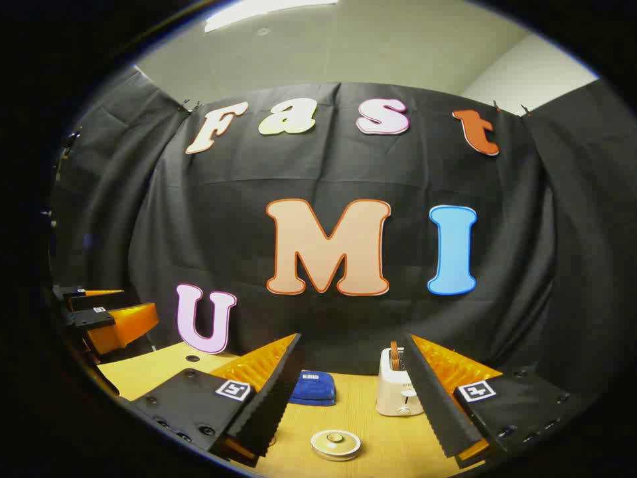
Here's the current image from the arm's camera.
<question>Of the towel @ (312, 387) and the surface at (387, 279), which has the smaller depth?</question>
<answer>The towel @ (312, 387) is nearer.</answer>
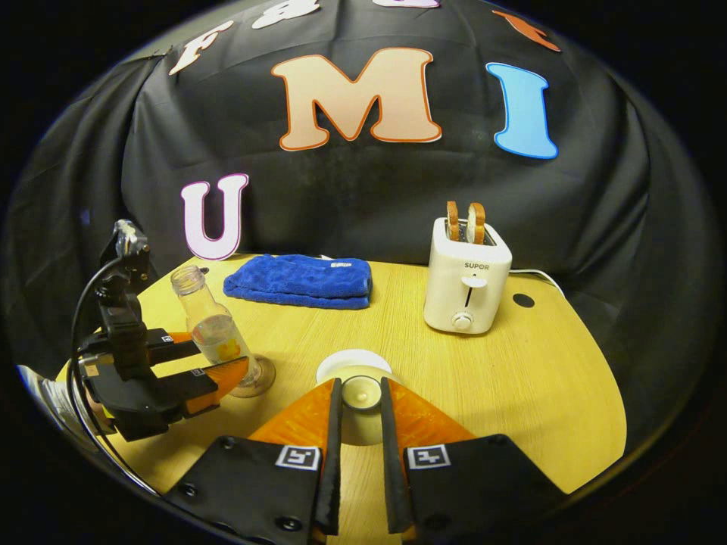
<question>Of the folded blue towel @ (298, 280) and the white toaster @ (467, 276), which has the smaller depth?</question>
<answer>The white toaster is nearer.</answer>
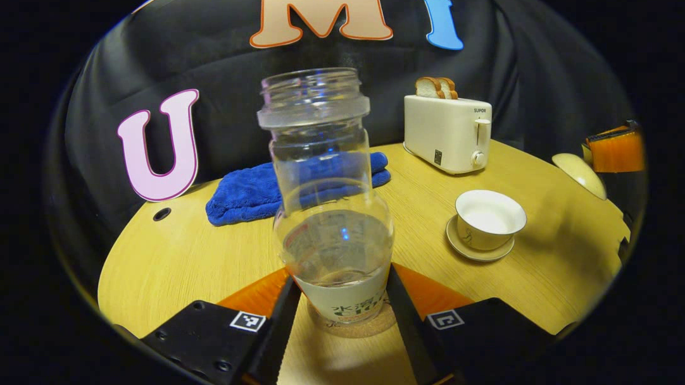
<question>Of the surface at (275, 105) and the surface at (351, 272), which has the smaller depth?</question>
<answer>The surface at (275, 105) is nearer.</answer>
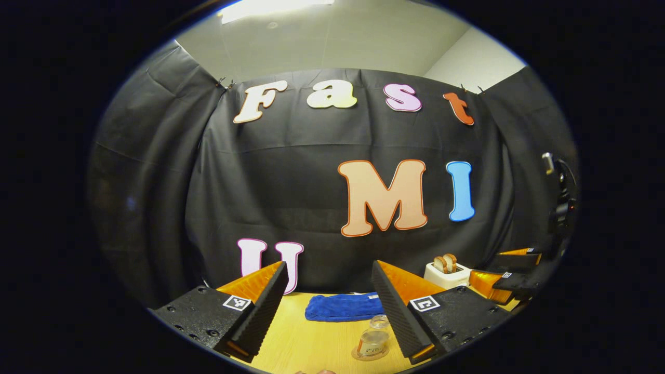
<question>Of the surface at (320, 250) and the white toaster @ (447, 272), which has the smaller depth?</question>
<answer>The white toaster @ (447, 272) is nearer.</answer>
